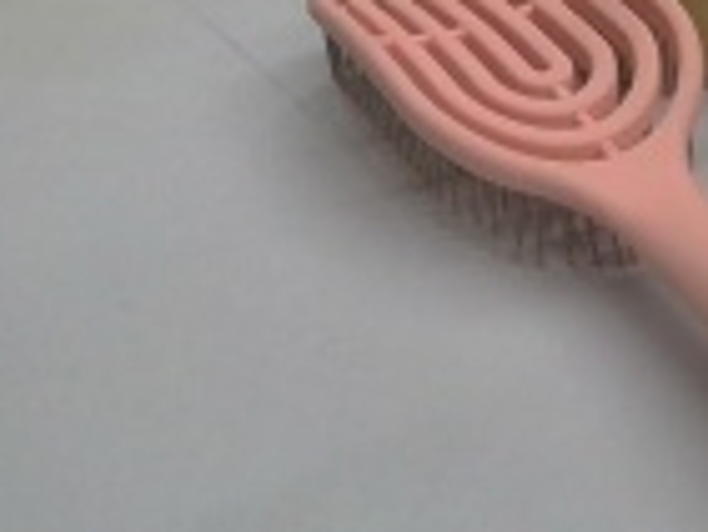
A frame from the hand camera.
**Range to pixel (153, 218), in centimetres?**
25.7

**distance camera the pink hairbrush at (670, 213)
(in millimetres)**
208

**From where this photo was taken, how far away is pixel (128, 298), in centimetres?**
23.4

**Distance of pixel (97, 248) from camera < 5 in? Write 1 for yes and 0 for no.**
0

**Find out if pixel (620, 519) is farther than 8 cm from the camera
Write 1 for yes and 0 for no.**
1

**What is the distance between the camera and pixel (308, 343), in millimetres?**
221

